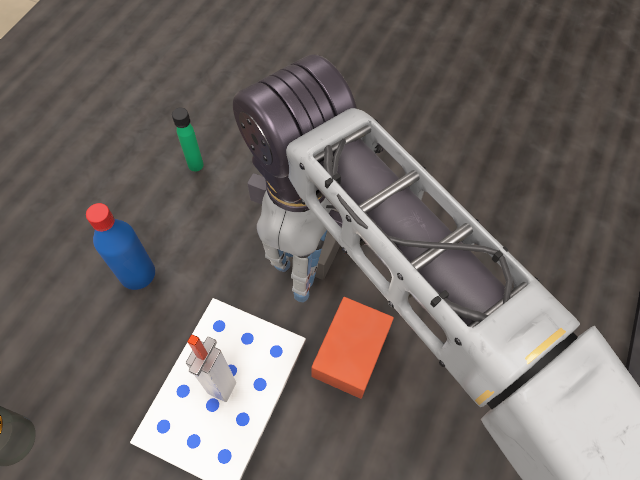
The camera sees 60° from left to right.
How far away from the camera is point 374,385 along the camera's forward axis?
768 millimetres

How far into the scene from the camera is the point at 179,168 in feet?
3.06

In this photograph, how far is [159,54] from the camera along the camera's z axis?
1056 mm

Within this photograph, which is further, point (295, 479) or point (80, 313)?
point (80, 313)

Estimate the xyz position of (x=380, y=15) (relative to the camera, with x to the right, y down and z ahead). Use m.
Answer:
(0.121, -0.449, 1.114)

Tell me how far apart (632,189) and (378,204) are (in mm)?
730

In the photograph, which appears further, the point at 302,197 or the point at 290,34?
the point at 290,34

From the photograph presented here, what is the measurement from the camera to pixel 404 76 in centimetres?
103.8

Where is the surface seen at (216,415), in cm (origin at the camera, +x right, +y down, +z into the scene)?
(-13.6, 23.1, 73.5)

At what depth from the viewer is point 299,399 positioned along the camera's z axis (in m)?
0.76

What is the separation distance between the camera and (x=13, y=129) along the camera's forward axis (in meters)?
0.97

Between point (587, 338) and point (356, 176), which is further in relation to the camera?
point (356, 176)

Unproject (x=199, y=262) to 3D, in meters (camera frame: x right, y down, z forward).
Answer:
(-0.184, 0.034, 0.852)

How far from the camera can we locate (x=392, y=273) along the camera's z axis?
0.36 m

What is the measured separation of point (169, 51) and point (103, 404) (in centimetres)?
65.7

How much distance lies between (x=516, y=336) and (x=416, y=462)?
0.46 m

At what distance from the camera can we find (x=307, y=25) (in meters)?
1.10

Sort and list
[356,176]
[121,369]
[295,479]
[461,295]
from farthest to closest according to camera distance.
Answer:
[121,369] → [295,479] → [356,176] → [461,295]

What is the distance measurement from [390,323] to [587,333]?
44.4cm

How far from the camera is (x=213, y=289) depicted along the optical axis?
83.2 centimetres

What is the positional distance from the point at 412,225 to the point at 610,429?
6.46 inches

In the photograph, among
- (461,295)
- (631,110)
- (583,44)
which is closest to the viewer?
(461,295)

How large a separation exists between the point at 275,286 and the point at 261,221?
0.29m
